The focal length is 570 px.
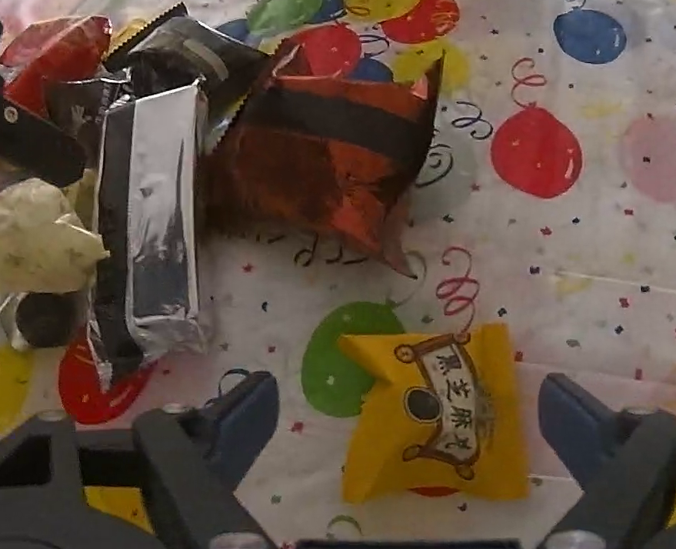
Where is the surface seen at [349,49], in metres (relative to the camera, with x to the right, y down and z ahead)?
(0.004, -0.113, 0.274)

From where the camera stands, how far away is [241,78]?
0.26 meters

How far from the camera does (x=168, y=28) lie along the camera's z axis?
26.6 centimetres

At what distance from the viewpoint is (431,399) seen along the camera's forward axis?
157mm

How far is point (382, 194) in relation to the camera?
7.06 inches

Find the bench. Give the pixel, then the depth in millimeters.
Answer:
(636,48), 243 millimeters

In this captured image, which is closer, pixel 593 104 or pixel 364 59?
pixel 593 104

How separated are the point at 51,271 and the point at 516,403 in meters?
0.17

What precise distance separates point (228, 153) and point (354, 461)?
12.1cm

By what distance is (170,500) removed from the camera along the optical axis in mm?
68

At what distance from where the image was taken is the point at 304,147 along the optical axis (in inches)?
7.30

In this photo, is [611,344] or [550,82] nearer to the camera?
[611,344]

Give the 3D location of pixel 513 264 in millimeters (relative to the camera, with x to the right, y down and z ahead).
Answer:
(62, -3, 198)

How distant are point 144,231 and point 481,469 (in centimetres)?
14.1

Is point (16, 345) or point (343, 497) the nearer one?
point (343, 497)

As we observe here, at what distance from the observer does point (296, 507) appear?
170 mm

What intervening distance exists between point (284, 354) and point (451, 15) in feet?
0.64

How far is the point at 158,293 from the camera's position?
19.4 centimetres
